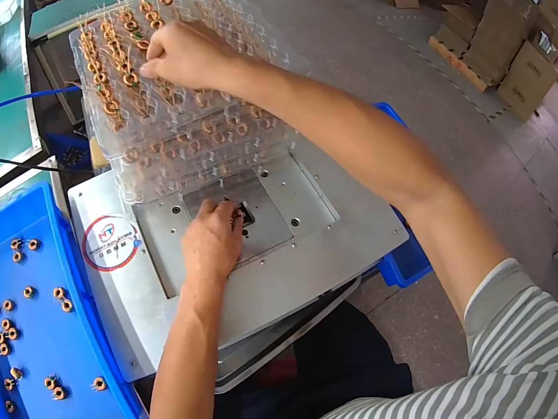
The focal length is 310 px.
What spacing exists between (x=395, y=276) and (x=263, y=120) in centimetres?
38.1

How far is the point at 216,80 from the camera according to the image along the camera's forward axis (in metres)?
0.265

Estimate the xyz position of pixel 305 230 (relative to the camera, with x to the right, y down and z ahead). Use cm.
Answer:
(4.3, 3.3, 49.1)

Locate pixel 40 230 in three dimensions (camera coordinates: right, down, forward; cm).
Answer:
(-43.0, 3.6, 43.2)

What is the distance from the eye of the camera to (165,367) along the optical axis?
316mm

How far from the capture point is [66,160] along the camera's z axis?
1297 mm

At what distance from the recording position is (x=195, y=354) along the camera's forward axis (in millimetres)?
322

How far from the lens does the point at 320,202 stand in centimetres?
51.7

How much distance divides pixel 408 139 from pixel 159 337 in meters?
0.386

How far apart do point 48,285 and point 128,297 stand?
0.570ft

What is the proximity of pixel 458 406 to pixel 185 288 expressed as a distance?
13.32 inches

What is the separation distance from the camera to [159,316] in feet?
1.252

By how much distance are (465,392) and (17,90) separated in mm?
1112

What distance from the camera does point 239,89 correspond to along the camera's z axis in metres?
0.268

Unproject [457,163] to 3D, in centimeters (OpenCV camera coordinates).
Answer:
(104.4, -26.8, 153.2)

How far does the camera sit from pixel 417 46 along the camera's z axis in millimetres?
2218

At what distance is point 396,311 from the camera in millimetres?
1192

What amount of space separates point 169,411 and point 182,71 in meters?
0.371
